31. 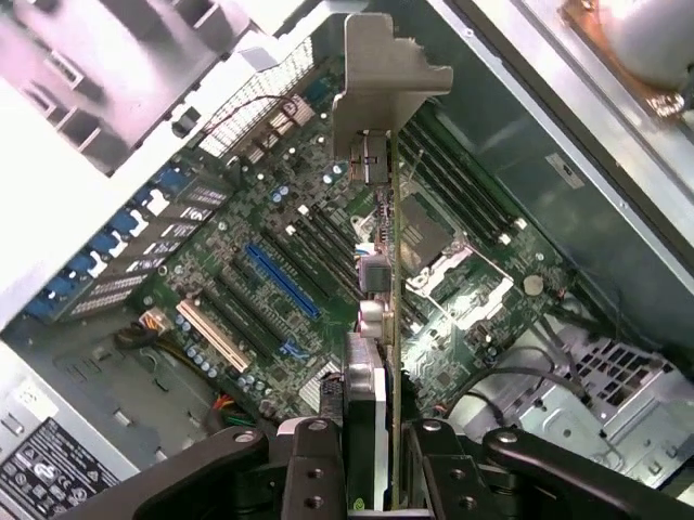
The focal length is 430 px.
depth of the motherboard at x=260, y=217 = 39.8 centimetres
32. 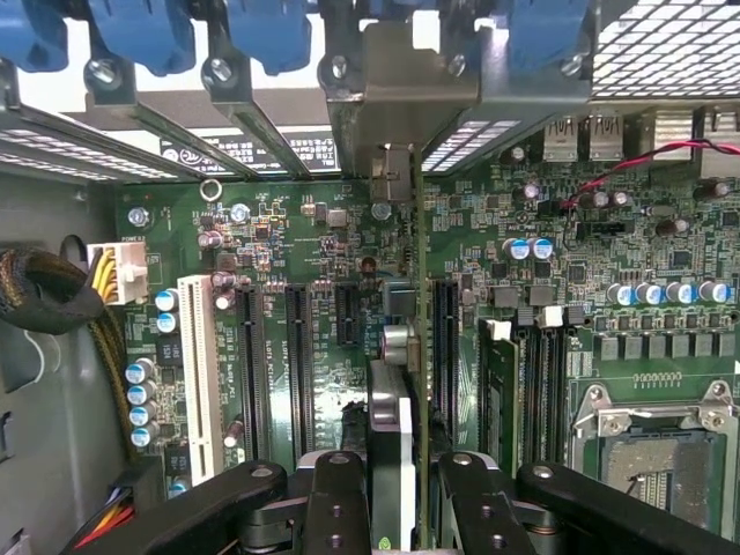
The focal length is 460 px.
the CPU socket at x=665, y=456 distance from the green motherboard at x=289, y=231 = 19.3 centimetres
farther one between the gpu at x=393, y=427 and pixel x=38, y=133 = the gpu at x=393, y=427
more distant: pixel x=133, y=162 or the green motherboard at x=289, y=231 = the green motherboard at x=289, y=231
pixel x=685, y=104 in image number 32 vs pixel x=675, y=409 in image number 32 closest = pixel x=685, y=104 in image number 32
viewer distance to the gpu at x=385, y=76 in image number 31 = 10.4 centimetres
